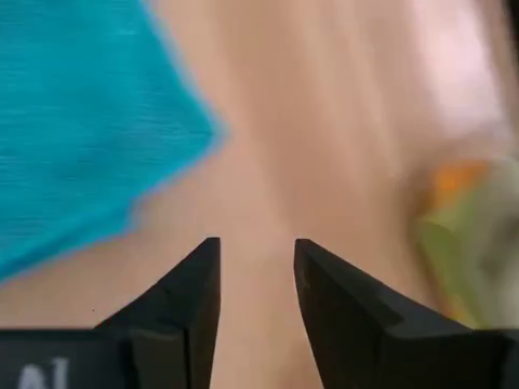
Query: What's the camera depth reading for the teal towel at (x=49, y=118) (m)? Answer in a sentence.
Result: The distance from the camera to the teal towel is 0.149 metres.
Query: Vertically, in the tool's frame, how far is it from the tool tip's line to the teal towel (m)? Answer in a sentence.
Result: In the tool frame, the up-or-down offset from the tool line to the teal towel is 0.033 metres up.
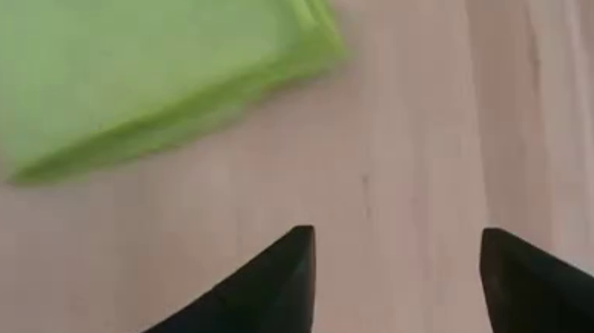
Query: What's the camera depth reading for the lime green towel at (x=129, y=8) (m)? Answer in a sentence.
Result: The distance from the camera to the lime green towel is 0.216 metres.
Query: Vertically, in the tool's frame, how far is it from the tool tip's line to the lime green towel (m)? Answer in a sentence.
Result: In the tool frame, the up-or-down offset from the tool line to the lime green towel is 0.042 metres up.
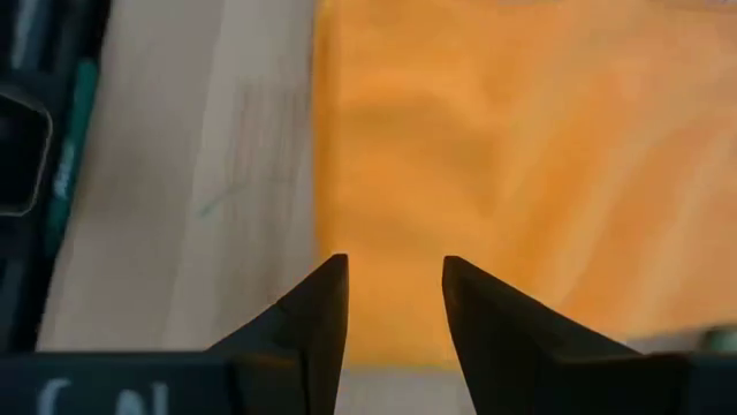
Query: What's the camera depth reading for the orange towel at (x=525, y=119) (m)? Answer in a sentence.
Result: The distance from the camera to the orange towel is 0.202 metres.
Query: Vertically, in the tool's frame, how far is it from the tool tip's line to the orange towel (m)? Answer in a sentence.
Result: In the tool frame, the up-or-down offset from the tool line to the orange towel is 0.029 metres up.
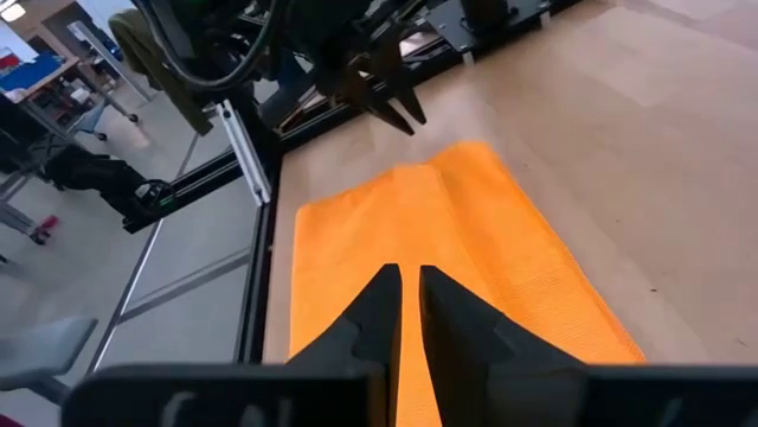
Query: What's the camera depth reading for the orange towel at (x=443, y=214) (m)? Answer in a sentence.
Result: The distance from the camera to the orange towel is 0.343 metres.
